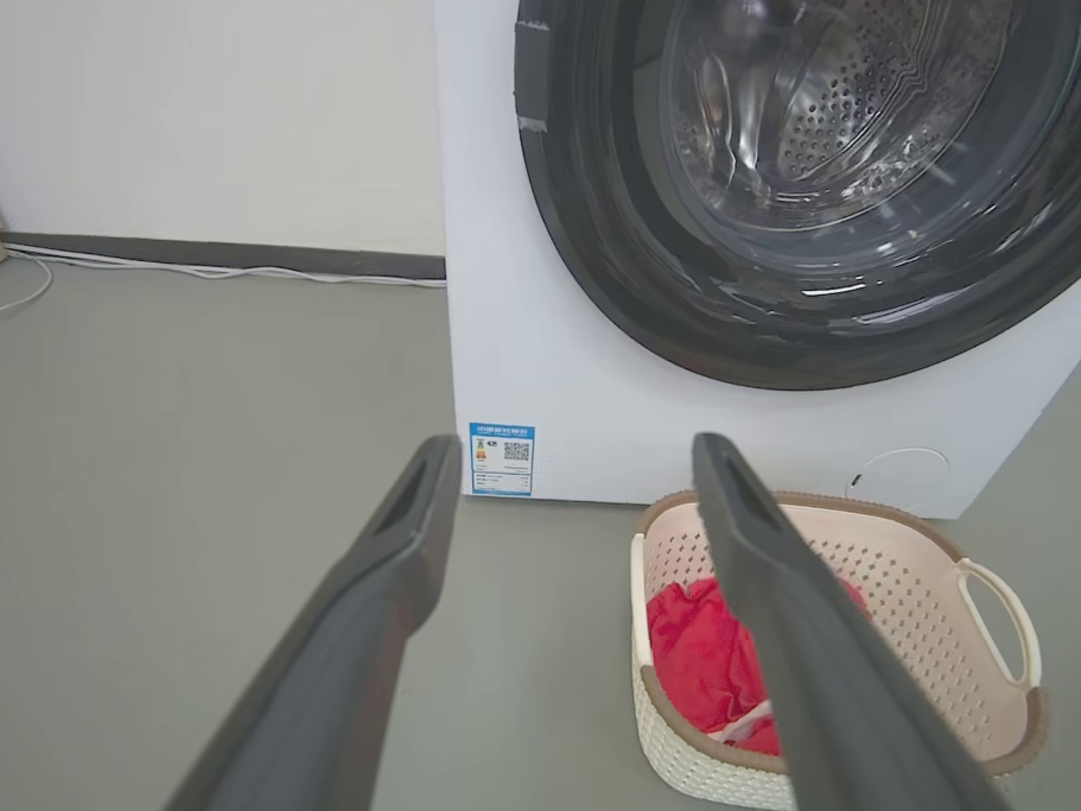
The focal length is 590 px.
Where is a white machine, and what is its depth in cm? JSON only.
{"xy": [811, 162], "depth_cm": 50.4}
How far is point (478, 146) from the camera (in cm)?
45.1
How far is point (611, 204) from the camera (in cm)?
46.2
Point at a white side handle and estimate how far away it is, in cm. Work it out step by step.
Position in the image: (1028, 682)
Endpoints: (974, 562), (1035, 685)
Size in pixels = sqrt((1035 - 974)**2 + (685 - 562)**2) = 137 px
Actual size ~ 10.4 cm
Depth = focal length * actual size / size in pixels = 590 * 10.4 / 137 = 44.8 cm
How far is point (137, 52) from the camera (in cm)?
95.0
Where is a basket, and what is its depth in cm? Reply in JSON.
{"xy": [879, 545], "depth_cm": 57.9}
